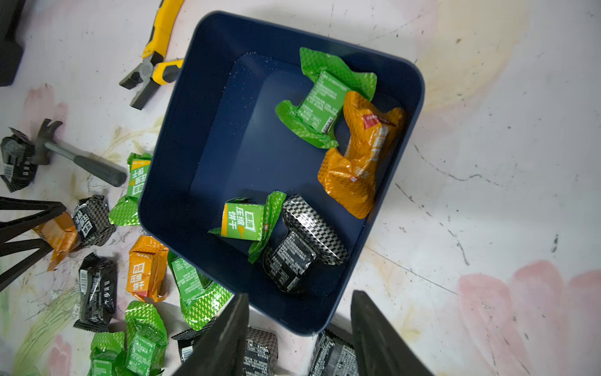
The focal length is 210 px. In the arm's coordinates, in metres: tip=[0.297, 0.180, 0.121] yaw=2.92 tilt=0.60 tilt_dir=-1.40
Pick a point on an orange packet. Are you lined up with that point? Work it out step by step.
Orange packet: at (347, 174)
Spot straight below the gripper: (325, 256)
Gap right in the picture ≈ 0.020 m
Gap up in the picture ≈ 0.065 m
Picture right, in the arm's axes = (cos(yaw), sin(yaw)) = (cos(2.92), sin(2.92)) = (-0.976, 0.220)
Picture up, in the arm's axes = (-sin(yaw), cos(yaw)) = (-0.220, -0.976)
Move = gap right × picture right + gap up × picture up = 0.020 × (-0.976, 0.220) + 0.065 × (-0.220, -0.976) = (-0.034, -0.059) m
New position = tip + move = (0.297, 0.180) + (-0.034, -0.059) = (0.263, 0.121) m
Distance to move = √((-0.034)² + (-0.059)²) = 0.068 m
Lined up (within 0.02 m)? 0.068 ≥ 0.02, so no
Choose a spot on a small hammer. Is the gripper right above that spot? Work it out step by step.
Small hammer: at (101, 170)
Spot straight below the gripper: (325, 256)
Gap right in the picture ≈ -0.285 m
Gap up in the picture ≈ 0.081 m
Picture right, in the arm's axes = (cos(yaw), sin(yaw)) = (cos(2.92), sin(2.92)) = (-0.976, 0.220)
Picture up, in the arm's axes = (-sin(yaw), cos(yaw)) = (-0.220, -0.976)
Move = gap right × picture right + gap up × picture up = -0.285 × (-0.976, 0.220) + 0.081 × (-0.220, -0.976) = (0.260, -0.142) m
New position = tip + move = (0.297, 0.180) + (0.260, -0.142) = (0.557, 0.038) m
Distance to move = √(0.260² + (-0.142)²) = 0.296 m
Lined up (within 0.02 m)? 0.296 ≥ 0.02, so no
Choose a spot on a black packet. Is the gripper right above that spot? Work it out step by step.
Black packet: at (97, 270)
Spot straight below the gripper: (325, 256)
Gap right in the picture ≈ -0.282 m
Gap up in the picture ≈ -0.035 m
Picture right, in the arm's axes = (cos(yaw), sin(yaw)) = (cos(2.92), sin(2.92)) = (-0.976, 0.220)
Picture up, in the arm's axes = (-sin(yaw), cos(yaw)) = (-0.220, -0.976)
Move = gap right × picture right + gap up × picture up = -0.282 × (-0.976, 0.220) + (-0.035) × (-0.220, -0.976) = (0.283, -0.028) m
New position = tip + move = (0.297, 0.180) + (0.283, -0.028) = (0.580, 0.152) m
Distance to move = √(0.283² + (-0.028)²) = 0.284 m
Lined up (within 0.02 m)? 0.284 ≥ 0.02, so no
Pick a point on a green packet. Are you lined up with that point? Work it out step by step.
Green packet: at (124, 213)
Spot straight below the gripper: (325, 256)
Gap right in the picture ≈ -0.227 m
Gap up in the picture ≈ 0.032 m
Picture right, in the arm's axes = (cos(yaw), sin(yaw)) = (cos(2.92), sin(2.92)) = (-0.976, 0.220)
Picture up, in the arm's axes = (-sin(yaw), cos(yaw)) = (-0.220, -0.976)
Move = gap right × picture right + gap up × picture up = -0.227 × (-0.976, 0.220) + 0.032 × (-0.220, -0.976) = (0.215, -0.081) m
New position = tip + move = (0.297, 0.180) + (0.215, -0.081) = (0.512, 0.099) m
Distance to move = √(0.215² + (-0.081)²) = 0.230 m
Lined up (within 0.02 m)? 0.230 ≥ 0.02, so no
